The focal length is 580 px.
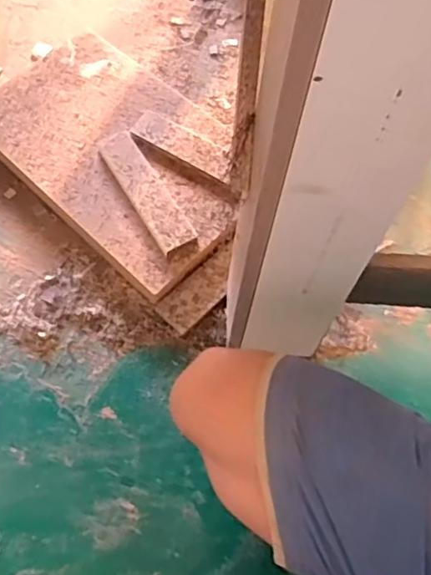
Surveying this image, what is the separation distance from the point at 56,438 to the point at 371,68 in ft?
2.27

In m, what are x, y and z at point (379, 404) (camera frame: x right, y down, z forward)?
(0.147, 0.100, 0.584)

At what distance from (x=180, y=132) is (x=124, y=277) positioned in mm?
284

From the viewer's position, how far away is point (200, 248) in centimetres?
95.2

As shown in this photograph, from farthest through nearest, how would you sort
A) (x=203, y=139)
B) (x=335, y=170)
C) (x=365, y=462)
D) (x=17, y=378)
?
(x=203, y=139)
(x=17, y=378)
(x=365, y=462)
(x=335, y=170)

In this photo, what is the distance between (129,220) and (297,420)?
510mm

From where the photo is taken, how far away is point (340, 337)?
95.8cm

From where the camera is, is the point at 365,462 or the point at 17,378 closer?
the point at 365,462

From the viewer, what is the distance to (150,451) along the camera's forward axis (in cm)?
87.9

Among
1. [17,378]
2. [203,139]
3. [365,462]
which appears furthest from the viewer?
[203,139]

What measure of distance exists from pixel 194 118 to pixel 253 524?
715mm

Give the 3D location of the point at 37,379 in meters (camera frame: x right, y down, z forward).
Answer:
(-0.277, 0.134, 0.902)

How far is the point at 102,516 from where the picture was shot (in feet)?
2.74

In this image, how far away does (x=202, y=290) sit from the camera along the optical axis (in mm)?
959

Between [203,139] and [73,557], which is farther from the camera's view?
[203,139]

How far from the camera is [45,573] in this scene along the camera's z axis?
80.2cm

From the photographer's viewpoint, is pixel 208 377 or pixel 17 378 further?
pixel 17 378

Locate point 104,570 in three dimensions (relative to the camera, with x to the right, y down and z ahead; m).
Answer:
(-0.149, 0.356, 0.814)

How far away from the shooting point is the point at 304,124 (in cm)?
43.0

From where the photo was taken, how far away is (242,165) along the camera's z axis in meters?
0.60

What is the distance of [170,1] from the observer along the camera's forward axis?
1.25 meters

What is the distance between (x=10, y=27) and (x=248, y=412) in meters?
1.06

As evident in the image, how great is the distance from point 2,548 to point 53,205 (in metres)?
0.53
